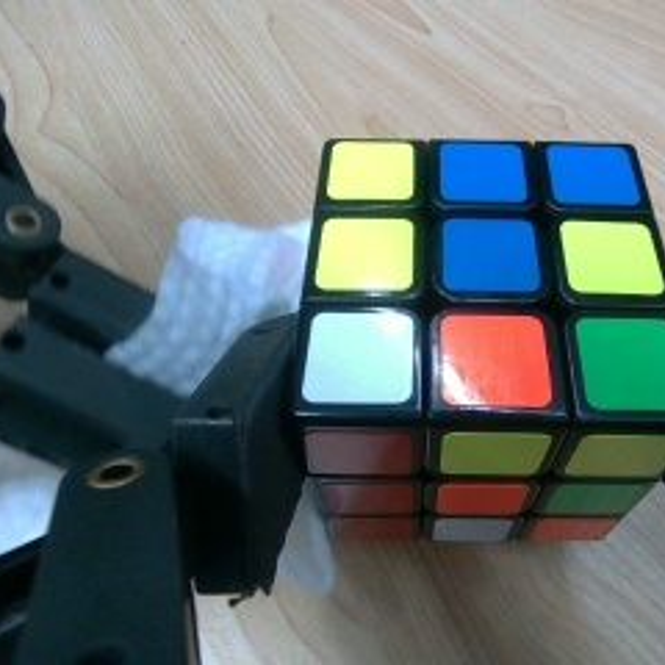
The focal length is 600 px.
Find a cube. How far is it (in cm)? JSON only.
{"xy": [486, 261], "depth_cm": 8.2}
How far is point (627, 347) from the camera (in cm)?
7.5
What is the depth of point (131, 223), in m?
0.203
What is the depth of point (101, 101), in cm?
24.2
